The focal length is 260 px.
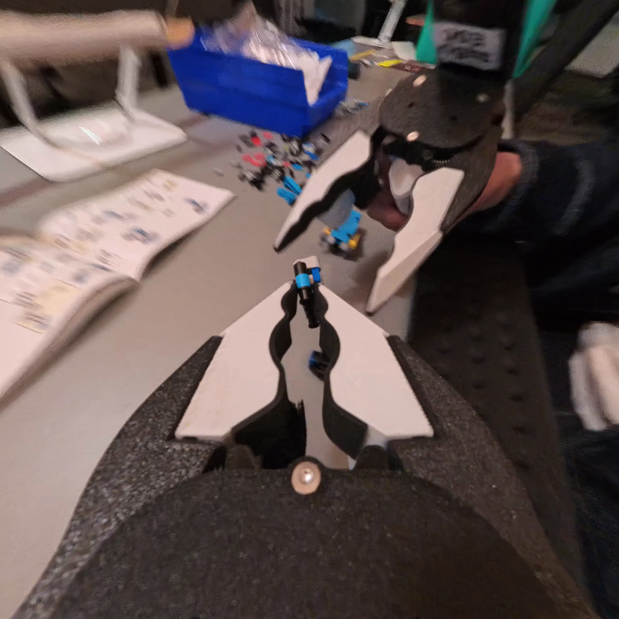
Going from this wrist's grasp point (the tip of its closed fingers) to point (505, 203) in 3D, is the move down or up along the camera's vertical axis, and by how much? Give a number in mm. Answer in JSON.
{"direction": "up", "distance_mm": 87}

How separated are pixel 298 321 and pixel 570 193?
0.28 metres

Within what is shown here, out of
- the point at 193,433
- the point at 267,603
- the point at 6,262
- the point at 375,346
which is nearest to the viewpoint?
the point at 267,603

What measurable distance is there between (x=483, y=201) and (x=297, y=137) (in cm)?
39.2

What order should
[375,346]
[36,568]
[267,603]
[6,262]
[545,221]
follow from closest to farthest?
[267,603]
[375,346]
[36,568]
[6,262]
[545,221]

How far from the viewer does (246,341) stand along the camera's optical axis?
0.299ft

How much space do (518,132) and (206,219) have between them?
11.595 feet

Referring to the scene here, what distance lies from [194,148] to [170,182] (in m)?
0.12

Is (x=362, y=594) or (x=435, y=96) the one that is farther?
(x=435, y=96)

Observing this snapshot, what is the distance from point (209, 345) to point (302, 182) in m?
0.37

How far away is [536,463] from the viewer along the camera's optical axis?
0.511ft

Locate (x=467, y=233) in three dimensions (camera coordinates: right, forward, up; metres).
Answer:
(0.185, 0.305, 0.089)

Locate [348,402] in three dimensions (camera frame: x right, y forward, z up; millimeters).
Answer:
(11, 71, -25)

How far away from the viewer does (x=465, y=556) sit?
1.65 inches

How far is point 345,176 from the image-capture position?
7.33 inches

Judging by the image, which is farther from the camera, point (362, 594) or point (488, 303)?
point (488, 303)

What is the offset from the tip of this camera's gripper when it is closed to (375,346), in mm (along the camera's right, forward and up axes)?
(23, -62, -27)

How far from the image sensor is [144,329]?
22.6cm

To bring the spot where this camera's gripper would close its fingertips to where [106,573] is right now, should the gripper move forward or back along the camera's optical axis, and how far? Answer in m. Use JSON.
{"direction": "back", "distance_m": 0.113}

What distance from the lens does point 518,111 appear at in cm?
75.7

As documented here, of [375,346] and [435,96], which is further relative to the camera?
[435,96]

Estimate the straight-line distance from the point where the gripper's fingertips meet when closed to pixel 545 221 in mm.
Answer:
263

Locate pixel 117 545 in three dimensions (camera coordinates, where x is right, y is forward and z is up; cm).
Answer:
(-3.2, 4.3, -3.9)

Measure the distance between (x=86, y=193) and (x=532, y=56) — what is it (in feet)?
4.75

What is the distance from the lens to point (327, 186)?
7.30 inches

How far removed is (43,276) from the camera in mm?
221

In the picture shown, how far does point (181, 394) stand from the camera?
7.3cm
